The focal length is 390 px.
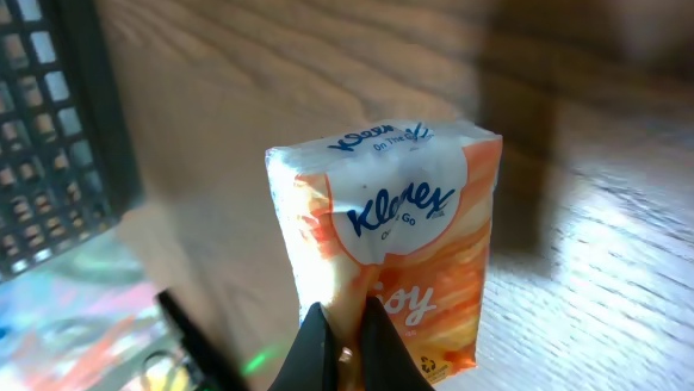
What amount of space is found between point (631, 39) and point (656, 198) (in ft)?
0.125

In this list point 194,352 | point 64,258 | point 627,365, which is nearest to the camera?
point 627,365

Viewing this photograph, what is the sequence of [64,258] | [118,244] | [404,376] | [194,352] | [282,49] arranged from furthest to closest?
[118,244]
[64,258]
[194,352]
[282,49]
[404,376]

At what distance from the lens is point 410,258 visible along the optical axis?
93mm

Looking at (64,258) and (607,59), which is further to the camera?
(64,258)

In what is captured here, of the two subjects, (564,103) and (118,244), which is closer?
(564,103)

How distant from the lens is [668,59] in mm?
84

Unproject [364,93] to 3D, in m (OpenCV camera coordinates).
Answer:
(0.007, -0.040, 0.151)

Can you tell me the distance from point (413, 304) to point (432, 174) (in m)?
0.037

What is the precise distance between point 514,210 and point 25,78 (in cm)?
41.6

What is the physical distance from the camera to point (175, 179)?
1.193ft

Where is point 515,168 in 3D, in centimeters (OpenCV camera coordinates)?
(5.1, -0.8, 11.7)

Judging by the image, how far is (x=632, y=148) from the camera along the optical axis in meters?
0.094

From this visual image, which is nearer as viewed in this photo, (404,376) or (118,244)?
(404,376)

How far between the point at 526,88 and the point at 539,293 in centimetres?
6.6

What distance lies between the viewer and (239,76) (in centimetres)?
21.4

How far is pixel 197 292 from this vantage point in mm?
461

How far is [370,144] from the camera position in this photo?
8.6cm

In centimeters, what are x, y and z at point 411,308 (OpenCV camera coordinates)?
(1.7, 3.0, 10.2)

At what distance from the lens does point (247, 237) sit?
287 mm

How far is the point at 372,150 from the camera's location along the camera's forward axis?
8.4 cm

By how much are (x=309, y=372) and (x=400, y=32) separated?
0.358 feet

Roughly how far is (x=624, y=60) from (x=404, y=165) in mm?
58
